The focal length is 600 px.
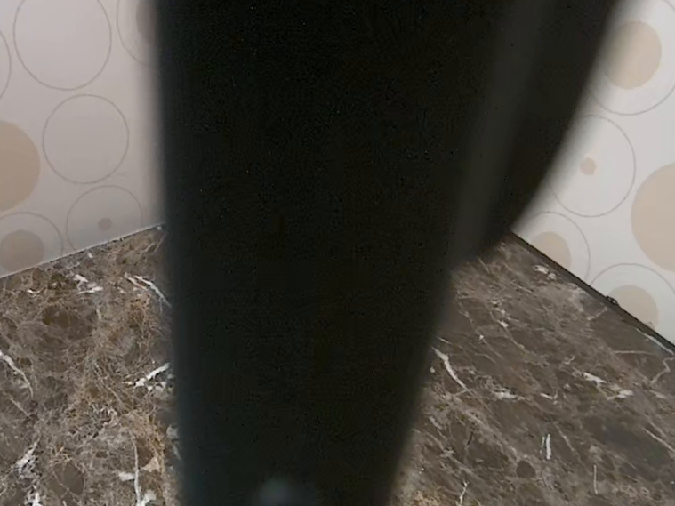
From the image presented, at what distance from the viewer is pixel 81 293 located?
639 millimetres

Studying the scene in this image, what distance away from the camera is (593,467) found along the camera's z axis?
1.713ft

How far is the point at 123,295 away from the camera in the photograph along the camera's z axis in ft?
2.10

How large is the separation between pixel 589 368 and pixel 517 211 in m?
0.62

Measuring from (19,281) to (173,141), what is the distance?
0.71m

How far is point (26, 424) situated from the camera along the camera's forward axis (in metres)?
0.50

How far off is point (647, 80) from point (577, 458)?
354mm

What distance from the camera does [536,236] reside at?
2.616 feet

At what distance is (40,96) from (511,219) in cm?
71.9

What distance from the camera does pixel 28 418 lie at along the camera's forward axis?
50.3cm

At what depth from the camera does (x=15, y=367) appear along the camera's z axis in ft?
1.80

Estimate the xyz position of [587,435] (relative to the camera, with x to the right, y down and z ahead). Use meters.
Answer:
(0.216, 0.155, 0.549)

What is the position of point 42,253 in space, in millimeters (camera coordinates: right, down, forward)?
(-383, 1, 730)

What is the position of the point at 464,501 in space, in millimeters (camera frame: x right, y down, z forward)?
(100, 191, 483)

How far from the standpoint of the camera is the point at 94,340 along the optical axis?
586mm

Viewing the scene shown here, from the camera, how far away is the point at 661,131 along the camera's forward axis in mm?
653
